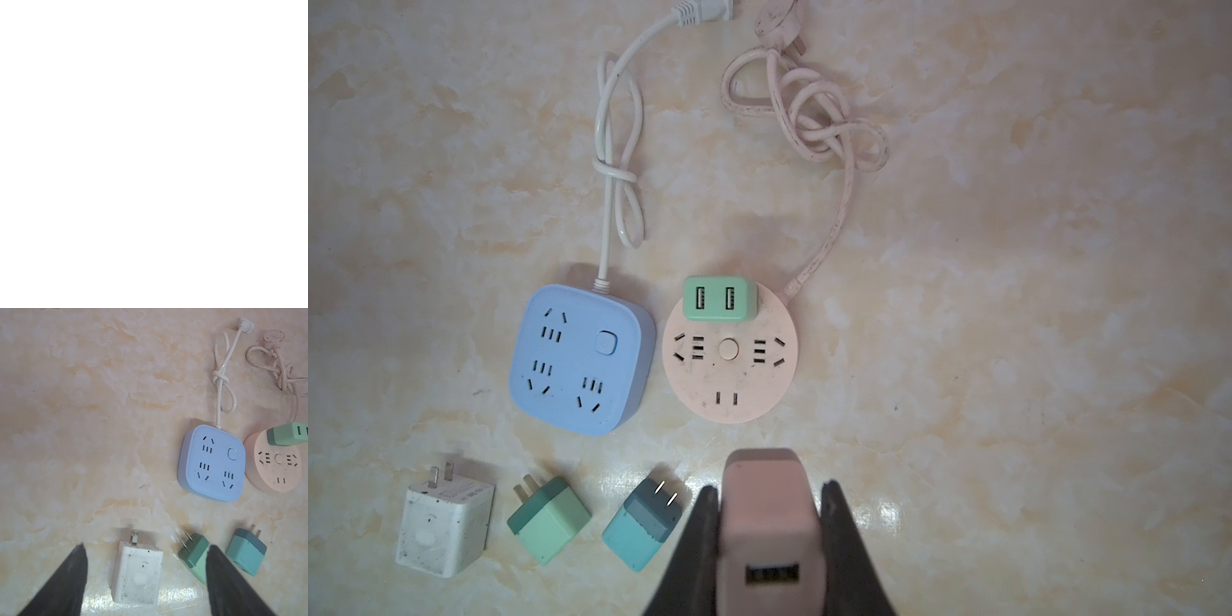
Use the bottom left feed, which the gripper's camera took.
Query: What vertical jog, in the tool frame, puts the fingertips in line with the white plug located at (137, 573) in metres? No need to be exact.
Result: down by 0.15 m
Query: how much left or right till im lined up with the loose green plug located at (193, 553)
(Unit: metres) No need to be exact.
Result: right by 0.07 m
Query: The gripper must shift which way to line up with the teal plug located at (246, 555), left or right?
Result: right
